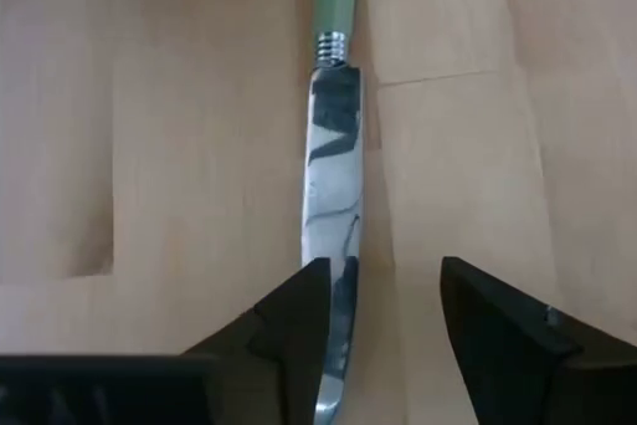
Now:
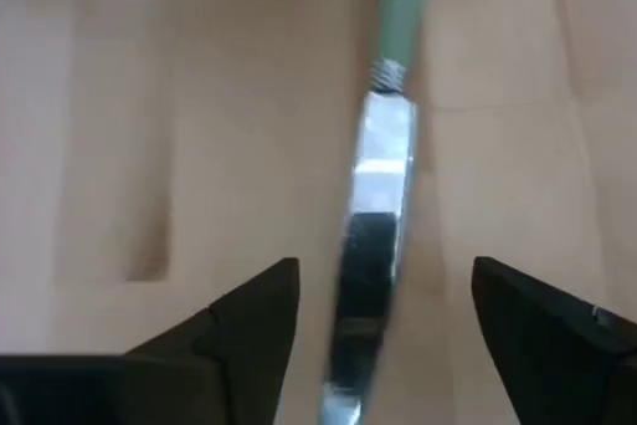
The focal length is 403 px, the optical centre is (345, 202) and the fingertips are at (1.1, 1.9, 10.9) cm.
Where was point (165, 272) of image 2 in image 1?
[110, 268]
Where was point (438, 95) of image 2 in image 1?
[383, 68]
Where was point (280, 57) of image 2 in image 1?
[219, 39]
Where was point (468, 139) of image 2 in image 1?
[415, 115]
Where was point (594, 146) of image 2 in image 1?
[541, 120]
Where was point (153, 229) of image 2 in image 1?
[94, 224]
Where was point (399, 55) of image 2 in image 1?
[341, 27]
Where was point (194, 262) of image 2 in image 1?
[138, 256]
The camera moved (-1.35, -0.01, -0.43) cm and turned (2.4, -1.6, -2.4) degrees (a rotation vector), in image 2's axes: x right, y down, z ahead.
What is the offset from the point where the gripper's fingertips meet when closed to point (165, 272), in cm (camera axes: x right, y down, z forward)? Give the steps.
In image 1: (110, 268)
Lens distortion: small
Corrected for the turn = (110, 268) rotated by (-2.4, 1.6, 2.4) degrees = (120, 275)
Parallax in x = 120 - 165 = -45 px
Pixels from centre = 120 - 345 = -225 px
Depth = (focal length · move right - pixels from centre · move ahead) / parallax = (403 · (-1.35) - (-225) · (-0.43)) / (-45) = (-544.05 - 96.75) / (-45) = -640.8 / (-45) = 14.2 cm
Right of the camera = (x - centre x) · depth / focal length = (165 - 345) · 14.2 / 403 = -6.3 cm
Down from the camera = (y - centre y) · depth / focal length = (272 - 202) · 14.2 / 403 = 2.5 cm
From the fingertips = (right, down, depth) - fingertips = (-6.3, 2.5, 14.2) - (1.1, 1.9, 10.9) = (-7.4, 0.6, 3.3) cm
Between the fingers? no
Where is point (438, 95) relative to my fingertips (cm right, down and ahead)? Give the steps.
In image 1: (383, 68)
Lens distortion: small
Corrected for the turn = (383, 68) rotated by (-2.4, 1.6, 2.4) degrees = (399, 88)
Parallax in x = 399 - 438 = -39 px
Pixels from centre = 399 - 345 = 54 px
Depth = (focal length · move right - pixels from centre · move ahead) / parallax = (403 · (-1.35) - 54 · (-0.43)) / (-39) = (-544.05 - (-23.22)) / (-39) = -520.83 / (-39) = 13.4 cm
Right of the camera = (x - centre x) · depth / focal length = (438 - 345) · 13.4 / 403 = 3.1 cm
Down from the camera = (y - centre y) · depth / focal length = (95 - 202) · 13.4 / 403 = -3.6 cm
From the fingertips = (right, down, depth) - fingertips = (3.1, -3.6, 13.4) - (1.1, 1.9, 10.9) = (2.0, -5.5, 2.5) cm
Between the fingers? no
